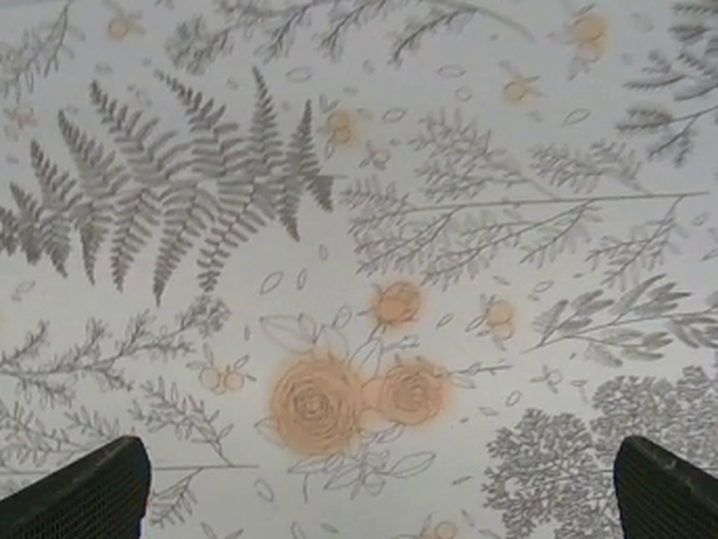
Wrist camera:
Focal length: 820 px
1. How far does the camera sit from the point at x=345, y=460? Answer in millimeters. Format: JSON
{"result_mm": 351}
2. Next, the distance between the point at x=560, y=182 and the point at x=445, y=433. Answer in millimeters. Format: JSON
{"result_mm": 120}
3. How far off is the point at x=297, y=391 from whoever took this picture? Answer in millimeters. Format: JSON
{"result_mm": 356}
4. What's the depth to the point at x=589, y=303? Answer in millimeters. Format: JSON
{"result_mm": 354}
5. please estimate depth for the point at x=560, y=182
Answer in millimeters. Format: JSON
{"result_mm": 361}
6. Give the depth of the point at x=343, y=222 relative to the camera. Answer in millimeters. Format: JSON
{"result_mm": 363}
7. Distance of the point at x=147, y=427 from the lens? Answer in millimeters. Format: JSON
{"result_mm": 357}
